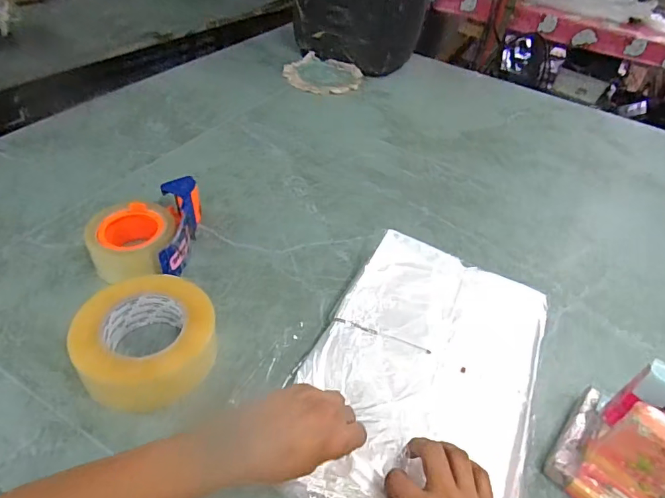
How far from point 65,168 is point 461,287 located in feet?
2.021

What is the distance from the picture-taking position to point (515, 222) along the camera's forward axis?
71.7 centimetres

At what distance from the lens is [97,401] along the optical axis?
16.51 inches

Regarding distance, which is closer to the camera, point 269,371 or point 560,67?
point 269,371

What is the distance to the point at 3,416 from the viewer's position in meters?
0.404

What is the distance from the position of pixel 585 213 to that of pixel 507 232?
0.191m

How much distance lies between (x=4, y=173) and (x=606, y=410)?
85.4 centimetres

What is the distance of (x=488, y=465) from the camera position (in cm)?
39.3

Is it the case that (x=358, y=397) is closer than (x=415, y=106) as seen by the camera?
Yes

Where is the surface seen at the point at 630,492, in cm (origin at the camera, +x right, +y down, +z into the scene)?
(26.4, 21.6, 39.3)

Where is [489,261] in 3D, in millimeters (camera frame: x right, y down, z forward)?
(228, 18, 641)

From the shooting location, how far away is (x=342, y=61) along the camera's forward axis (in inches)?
44.85

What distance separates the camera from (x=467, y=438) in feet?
1.341

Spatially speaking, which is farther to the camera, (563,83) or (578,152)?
(563,83)

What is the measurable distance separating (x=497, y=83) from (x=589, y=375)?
0.897 m

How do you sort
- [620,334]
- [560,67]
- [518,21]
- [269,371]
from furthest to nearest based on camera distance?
[560,67]
[518,21]
[620,334]
[269,371]

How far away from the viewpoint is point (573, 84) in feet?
7.157

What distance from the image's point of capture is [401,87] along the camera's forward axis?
107.7cm

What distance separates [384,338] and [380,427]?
101 millimetres

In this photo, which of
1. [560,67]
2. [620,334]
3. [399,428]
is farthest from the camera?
[560,67]

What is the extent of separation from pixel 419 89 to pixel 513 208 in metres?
0.480

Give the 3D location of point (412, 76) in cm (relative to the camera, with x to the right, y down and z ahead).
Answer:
(20.5, -43.9, 112.6)

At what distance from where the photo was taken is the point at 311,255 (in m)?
0.612
